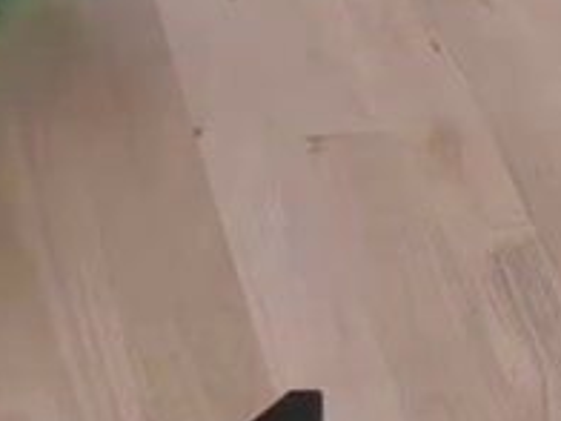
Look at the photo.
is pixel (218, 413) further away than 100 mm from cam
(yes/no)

yes

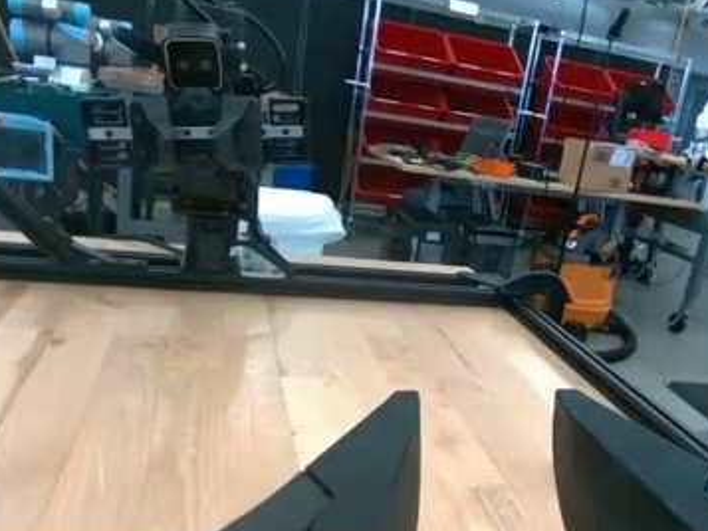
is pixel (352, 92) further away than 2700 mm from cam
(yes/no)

yes

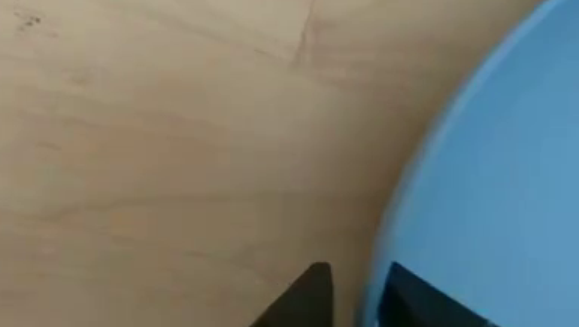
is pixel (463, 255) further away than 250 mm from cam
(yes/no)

no

